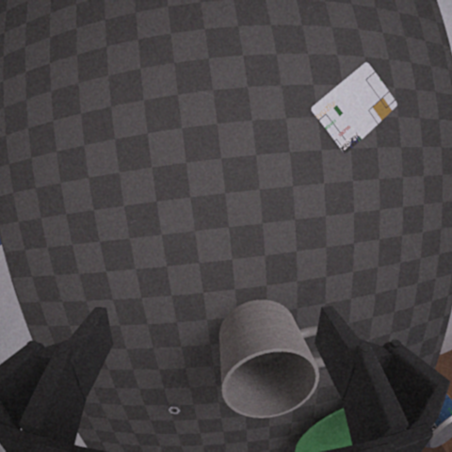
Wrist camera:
Q1. Determine the vertical component, in the gripper camera image, of the spot at pixel x=310, y=436's offset from the gripper's pointing line. Measure in inches. Leave out the unit. Count down as positive.
A1. 11.1

Q2. How distant is the mug from the gripper fingertips? Measure in inches. Leave out the unit.
A2. 7.1

Q3. The card: does the gripper go up or down in its camera picture to point straight at it?
A3. up

Q4. How far past the fingertips, in the pointing direction, is the card? Measure in inches. Leave out the unit.
A4. 5.6

Q5. What forward advance puts the fingertips level with the nut? Measure in inches. Leave out the unit.
A5. 4.7

Q6. Estimate depth: the spot at pixel x=321, y=371. Measure in inches. Leave out the unit.
A6. 11.9

